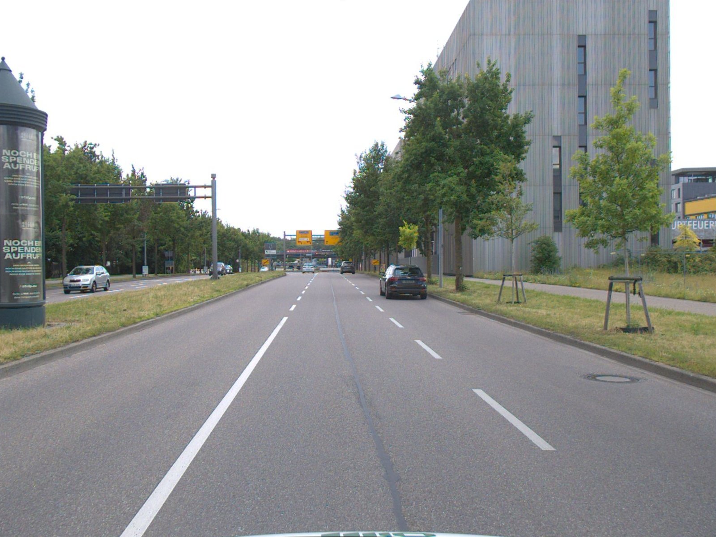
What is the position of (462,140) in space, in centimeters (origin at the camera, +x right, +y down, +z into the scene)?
(488, -566, 3372)

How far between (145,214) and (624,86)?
64226mm

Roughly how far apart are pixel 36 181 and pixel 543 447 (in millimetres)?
12441

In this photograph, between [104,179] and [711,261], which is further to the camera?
[711,261]

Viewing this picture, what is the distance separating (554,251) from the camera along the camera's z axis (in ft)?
197

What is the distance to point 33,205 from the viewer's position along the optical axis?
48.6 feet

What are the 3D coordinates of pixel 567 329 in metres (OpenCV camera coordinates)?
(4.48, 1.24, 15.61)

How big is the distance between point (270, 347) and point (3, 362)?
4.69 meters

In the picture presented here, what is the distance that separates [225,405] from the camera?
770 cm

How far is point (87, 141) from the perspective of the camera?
5461 centimetres

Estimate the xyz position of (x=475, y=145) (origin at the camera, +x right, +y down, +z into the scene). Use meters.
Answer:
(5.42, -5.41, 33.45)

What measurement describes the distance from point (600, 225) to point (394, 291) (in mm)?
16308

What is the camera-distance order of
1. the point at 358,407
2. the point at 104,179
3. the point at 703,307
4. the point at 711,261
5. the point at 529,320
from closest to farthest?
the point at 358,407 < the point at 529,320 < the point at 703,307 < the point at 104,179 < the point at 711,261

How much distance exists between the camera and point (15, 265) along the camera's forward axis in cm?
1449

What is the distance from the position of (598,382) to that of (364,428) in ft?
13.7

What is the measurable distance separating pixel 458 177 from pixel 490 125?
15.6ft

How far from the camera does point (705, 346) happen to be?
41.9ft

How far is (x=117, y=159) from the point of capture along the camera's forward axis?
2533 inches

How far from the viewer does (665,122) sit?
214 ft

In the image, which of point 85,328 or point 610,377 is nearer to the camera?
point 610,377

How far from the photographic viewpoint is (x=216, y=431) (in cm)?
649

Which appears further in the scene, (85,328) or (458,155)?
(458,155)

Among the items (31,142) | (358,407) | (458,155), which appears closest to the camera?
(358,407)
